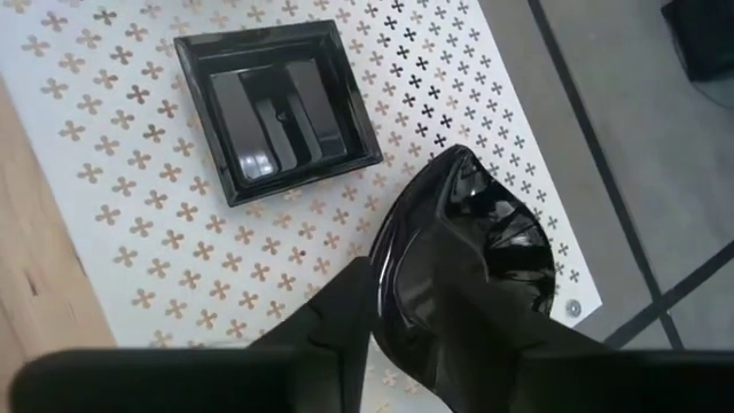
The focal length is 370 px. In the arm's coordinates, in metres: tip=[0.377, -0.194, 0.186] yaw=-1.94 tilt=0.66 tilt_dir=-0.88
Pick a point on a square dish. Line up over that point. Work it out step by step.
Square dish: at (275, 109)
Where the gripper would land: (374, 275)
Offset right in the picture ≈ -0.035 m
Offset up in the picture ≈ 0.066 m
Picture right, in the arm's axes = (cos(yaw), sin(yaw)) = (cos(-1.94), sin(-1.94)) = (-0.361, -0.933)
Picture up, in the arm's axes = (-sin(yaw), cos(yaw)) = (0.933, -0.361)
Move = offset right · picture right + offset up · picture up = -0.035 · (-0.361, -0.933) + 0.066 · (0.933, -0.361) = (0.074, 0.009) m
New position = tip + move = (0.377, -0.194) + (0.074, 0.009) = (0.451, -0.185) m
Length of the move = √(0.074² + 0.009²) = 0.075 m
Lined up before moving (within 0.02 m)? 0.075 ≥ 0.02, so no
